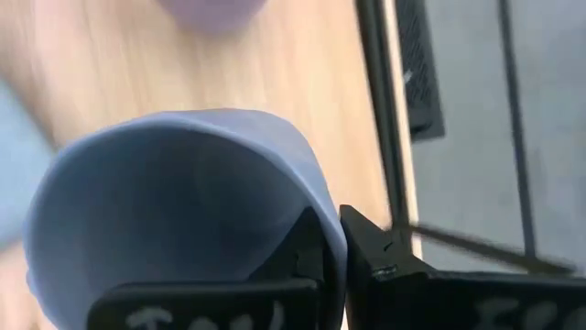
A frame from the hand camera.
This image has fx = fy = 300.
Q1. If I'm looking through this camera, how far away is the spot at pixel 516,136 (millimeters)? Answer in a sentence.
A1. From where the picture was taken, the spot at pixel 516,136 is about 1599 mm away.

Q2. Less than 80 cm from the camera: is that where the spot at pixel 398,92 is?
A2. yes

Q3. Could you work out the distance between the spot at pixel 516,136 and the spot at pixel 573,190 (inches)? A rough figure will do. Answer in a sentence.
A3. The spot at pixel 516,136 and the spot at pixel 573,190 sit about 21 in from each other.

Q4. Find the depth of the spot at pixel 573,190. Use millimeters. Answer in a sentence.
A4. In camera coordinates, the spot at pixel 573,190 has a depth of 1725 mm.

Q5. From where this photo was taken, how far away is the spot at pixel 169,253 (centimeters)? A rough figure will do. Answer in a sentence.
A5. The camera sees the spot at pixel 169,253 at a depth of 14 cm.

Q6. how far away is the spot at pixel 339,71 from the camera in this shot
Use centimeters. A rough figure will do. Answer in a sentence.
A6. Along the camera's viewing axis, the spot at pixel 339,71 is 25 cm out.

